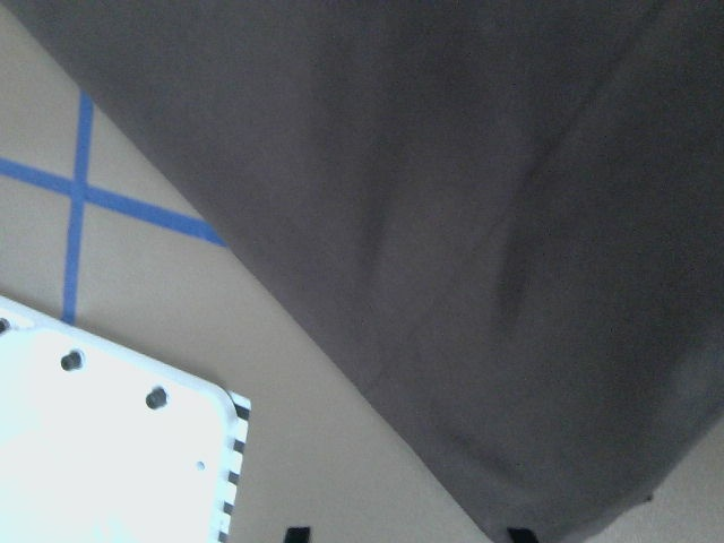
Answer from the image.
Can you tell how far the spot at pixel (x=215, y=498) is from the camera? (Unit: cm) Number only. 25.8
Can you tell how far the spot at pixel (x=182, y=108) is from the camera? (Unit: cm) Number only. 24.2
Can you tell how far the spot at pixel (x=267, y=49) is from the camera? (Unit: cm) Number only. 22.3
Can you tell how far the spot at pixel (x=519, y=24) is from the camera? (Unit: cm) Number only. 19.2
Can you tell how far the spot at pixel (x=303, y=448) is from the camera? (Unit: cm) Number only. 25.0
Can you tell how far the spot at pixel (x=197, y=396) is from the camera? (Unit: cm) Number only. 25.2
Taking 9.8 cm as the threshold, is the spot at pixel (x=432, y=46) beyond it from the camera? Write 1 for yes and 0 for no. 1
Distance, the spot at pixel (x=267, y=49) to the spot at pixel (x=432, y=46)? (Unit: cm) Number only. 7.1
